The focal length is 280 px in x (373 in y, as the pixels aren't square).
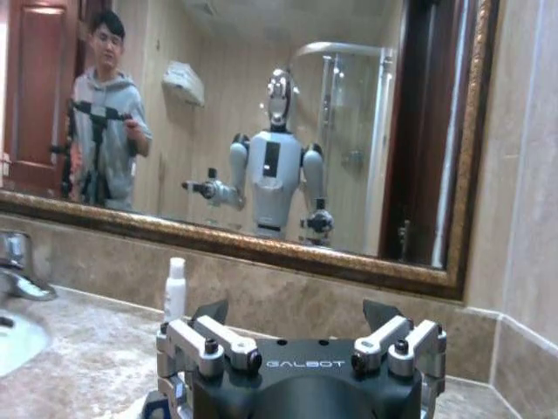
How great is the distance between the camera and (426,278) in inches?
24.97

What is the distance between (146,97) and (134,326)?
2056 millimetres

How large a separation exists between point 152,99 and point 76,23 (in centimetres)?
62.6

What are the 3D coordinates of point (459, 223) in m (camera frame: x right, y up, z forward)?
(0.402, -0.017, 0.642)

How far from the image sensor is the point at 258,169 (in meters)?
1.487

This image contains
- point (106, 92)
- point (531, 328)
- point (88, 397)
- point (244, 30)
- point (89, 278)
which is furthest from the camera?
point (244, 30)

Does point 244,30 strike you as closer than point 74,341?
No

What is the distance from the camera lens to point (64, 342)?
544 millimetres

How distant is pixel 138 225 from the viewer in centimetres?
71.9

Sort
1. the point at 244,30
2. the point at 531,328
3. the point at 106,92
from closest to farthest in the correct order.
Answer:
the point at 531,328
the point at 106,92
the point at 244,30

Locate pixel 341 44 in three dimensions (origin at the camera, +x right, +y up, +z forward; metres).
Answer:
(0.487, 1.030, 2.315)

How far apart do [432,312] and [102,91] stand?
6.108 feet

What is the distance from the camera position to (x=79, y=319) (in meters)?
0.633

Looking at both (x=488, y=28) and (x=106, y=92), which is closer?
(x=488, y=28)

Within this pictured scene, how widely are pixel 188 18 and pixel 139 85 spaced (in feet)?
3.155

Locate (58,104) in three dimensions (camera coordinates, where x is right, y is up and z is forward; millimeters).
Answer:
(-1665, 615, 2127)

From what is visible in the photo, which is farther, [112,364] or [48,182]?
[48,182]

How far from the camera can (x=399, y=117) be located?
1719mm

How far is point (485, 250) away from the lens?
25.63 inches

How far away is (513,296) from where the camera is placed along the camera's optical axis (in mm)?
608

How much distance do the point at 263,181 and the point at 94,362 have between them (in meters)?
1.049

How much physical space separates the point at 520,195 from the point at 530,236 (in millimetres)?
73

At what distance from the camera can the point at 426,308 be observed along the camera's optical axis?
0.648 meters
